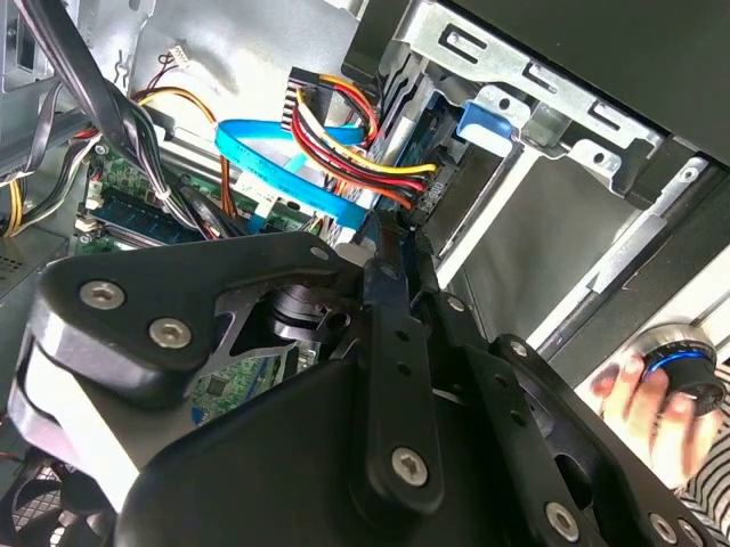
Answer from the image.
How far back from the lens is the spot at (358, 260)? 13.0 cm
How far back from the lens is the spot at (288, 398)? 7.5 cm
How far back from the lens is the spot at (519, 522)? 6.5 cm
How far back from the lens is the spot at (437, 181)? 15.1 cm
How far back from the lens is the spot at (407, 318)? 10.0 cm
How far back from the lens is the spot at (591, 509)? 8.9 cm
